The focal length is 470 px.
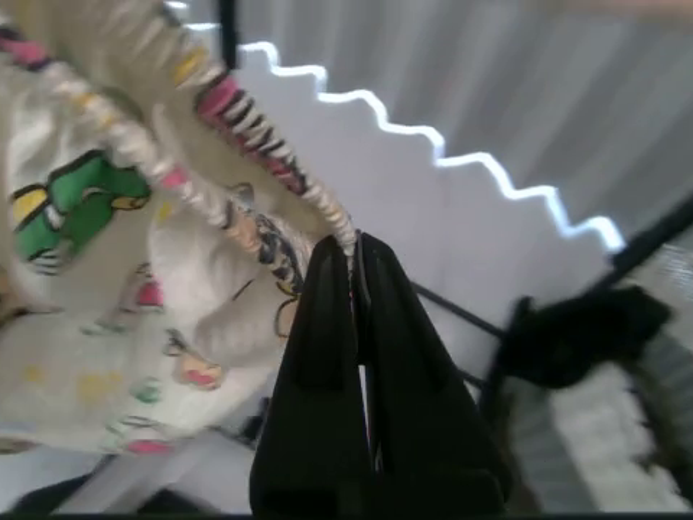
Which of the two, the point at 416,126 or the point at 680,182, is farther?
the point at 416,126

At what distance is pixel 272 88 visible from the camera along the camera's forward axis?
1.404m

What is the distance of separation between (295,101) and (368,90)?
0.232 m

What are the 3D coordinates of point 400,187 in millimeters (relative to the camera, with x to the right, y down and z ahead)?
(143, -200, 1298)

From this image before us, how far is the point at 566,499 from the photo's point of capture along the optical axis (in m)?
0.756

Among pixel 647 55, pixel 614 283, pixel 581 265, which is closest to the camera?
pixel 614 283

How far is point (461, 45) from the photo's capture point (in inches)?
47.82

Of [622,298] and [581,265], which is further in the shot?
[581,265]

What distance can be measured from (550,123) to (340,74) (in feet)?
2.033

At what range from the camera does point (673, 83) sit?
104.0 cm

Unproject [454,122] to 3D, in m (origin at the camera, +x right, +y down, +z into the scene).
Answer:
(0.306, -0.400, 1.381)

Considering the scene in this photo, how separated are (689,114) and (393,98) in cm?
72.0

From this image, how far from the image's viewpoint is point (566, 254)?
4.176 feet

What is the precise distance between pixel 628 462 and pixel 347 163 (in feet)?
3.067

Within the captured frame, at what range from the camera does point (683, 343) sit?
85.1cm

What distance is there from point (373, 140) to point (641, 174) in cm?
68.1

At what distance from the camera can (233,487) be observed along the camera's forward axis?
615mm

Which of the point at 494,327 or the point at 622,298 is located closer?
the point at 622,298

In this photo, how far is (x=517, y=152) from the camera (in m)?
1.351

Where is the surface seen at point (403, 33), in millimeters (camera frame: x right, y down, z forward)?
(150, -608, 1270)

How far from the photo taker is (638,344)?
612 mm

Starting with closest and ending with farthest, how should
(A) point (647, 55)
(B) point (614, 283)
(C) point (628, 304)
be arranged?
(C) point (628, 304)
(B) point (614, 283)
(A) point (647, 55)

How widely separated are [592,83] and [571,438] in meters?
0.813
